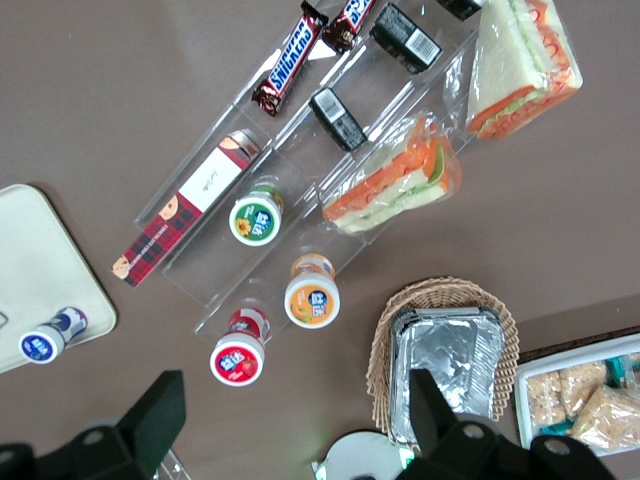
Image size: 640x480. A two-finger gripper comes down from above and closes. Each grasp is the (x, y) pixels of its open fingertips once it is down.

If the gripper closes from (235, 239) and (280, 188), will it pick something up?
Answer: Yes

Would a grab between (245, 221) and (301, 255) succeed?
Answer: No

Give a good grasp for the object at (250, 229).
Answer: [[229, 195], [285, 234]]

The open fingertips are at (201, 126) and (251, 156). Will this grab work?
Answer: No

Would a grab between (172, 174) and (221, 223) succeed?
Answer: Yes

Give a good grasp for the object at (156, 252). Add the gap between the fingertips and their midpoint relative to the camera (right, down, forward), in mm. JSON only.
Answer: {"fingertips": [[168, 194], [205, 226]], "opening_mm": 62, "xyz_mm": [-180, -39, 504]}

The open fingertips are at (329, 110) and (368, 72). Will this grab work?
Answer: No

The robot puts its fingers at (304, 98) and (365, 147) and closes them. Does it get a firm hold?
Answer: No

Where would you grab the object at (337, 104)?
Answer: [[319, 135], [354, 105]]

